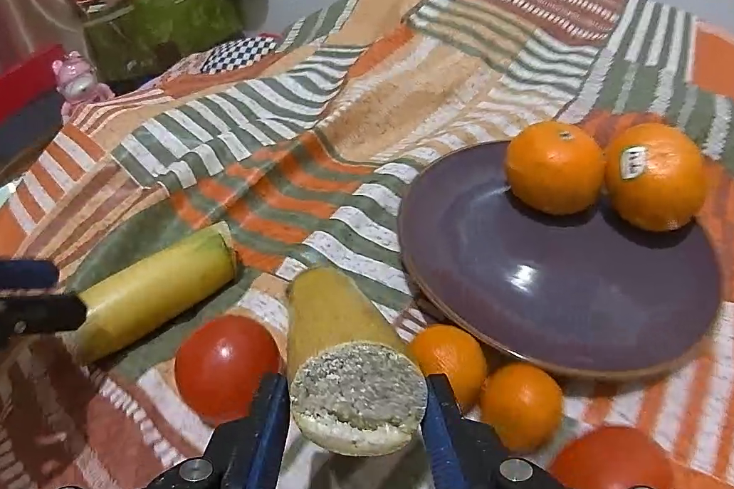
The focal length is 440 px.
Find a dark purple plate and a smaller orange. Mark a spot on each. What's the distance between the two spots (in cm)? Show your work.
Dark purple plate: pixel (590, 295), depth: about 20.2 cm
Smaller orange: pixel (440, 350), depth: about 16.7 cm
Gap across the image: about 9.1 cm
Depth gap = 20.2 - 16.7 = 3.5 cm
Straight-line distance = sqrt(gap across the image^2 + depth gap^2) = sqrt(9.1^2 + 3.5^2) = 9.7 cm
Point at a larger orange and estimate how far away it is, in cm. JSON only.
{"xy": [653, 174], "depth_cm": 19.6}
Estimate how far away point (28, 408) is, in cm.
18.4
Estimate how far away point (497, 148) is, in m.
0.28
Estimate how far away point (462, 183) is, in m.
0.26
